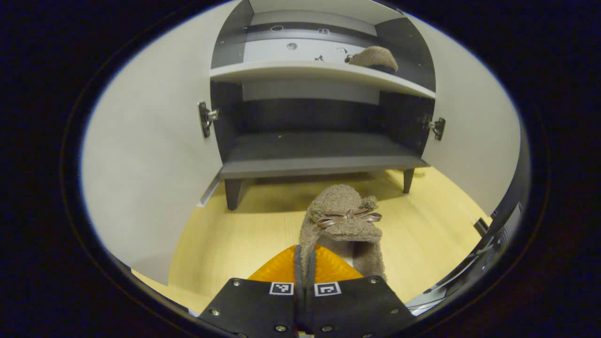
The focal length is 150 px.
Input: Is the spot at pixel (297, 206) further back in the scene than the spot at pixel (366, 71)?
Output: yes
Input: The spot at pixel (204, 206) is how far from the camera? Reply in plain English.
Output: Around 33.1 centimetres.
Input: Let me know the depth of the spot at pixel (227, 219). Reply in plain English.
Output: Approximately 29.9 centimetres.
